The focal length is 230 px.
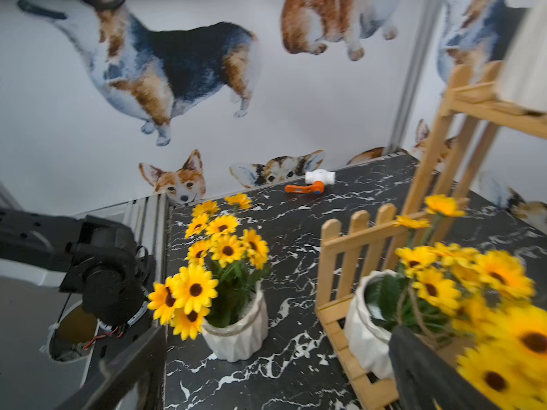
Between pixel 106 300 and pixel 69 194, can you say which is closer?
pixel 106 300

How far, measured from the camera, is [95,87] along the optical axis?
463 mm

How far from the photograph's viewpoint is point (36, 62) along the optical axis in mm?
423

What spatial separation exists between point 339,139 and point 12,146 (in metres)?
0.756

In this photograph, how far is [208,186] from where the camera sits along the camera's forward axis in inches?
25.12

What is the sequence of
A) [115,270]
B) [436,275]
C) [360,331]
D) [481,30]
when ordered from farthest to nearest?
1. [481,30]
2. [115,270]
3. [360,331]
4. [436,275]

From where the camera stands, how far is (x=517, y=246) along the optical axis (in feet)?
1.355

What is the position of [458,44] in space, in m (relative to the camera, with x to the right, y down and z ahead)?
(0.436, -0.351, 0.532)

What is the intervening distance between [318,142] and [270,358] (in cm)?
52.9

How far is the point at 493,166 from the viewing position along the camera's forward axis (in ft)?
1.694

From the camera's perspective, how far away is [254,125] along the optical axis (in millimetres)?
584

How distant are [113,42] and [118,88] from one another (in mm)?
74

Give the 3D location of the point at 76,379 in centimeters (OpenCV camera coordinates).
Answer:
(-25.0, 20.6, 29.3)

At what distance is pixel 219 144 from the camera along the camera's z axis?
1.924 feet

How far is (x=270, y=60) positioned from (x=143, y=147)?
0.345 meters

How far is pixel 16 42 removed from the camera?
405 millimetres

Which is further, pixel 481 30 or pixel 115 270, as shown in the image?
pixel 481 30

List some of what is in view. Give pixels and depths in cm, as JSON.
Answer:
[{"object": "lower-tier pot", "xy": [368, 330], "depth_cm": 23.3}, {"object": "table pot", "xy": [236, 333], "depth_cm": 26.3}]
